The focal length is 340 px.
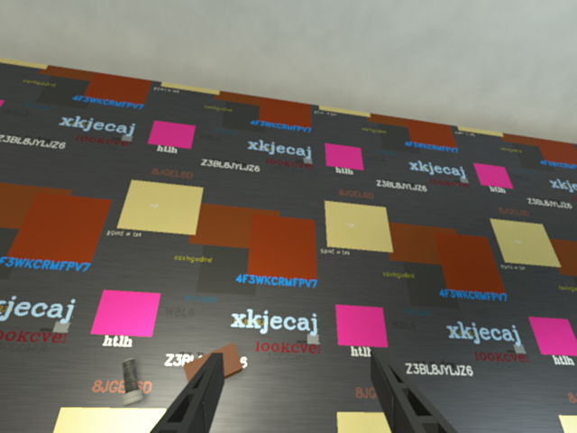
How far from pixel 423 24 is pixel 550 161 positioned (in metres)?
0.329

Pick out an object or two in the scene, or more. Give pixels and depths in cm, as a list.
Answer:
- block [229,362]: 32.4 cm
- bolt [131,384]: 31.1 cm

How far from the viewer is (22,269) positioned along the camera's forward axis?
1.179 ft

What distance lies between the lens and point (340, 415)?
341 millimetres

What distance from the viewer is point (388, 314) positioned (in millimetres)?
405

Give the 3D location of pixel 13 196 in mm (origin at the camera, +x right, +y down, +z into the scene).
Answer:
(-320, -24, 399)

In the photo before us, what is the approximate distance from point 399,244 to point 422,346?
0.129m

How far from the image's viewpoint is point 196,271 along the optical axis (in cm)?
39.1

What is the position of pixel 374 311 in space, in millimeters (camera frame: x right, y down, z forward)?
(101, 112, 404)

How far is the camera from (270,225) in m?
0.439

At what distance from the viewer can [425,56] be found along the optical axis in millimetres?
605

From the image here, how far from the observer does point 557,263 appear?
490 mm

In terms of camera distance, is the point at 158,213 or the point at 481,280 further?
the point at 481,280

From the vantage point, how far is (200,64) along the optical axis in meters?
0.622

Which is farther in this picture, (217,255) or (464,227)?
(464,227)

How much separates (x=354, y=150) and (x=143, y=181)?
0.310 metres

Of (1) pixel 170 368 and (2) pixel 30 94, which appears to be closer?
(1) pixel 170 368

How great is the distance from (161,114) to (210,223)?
0.651 feet
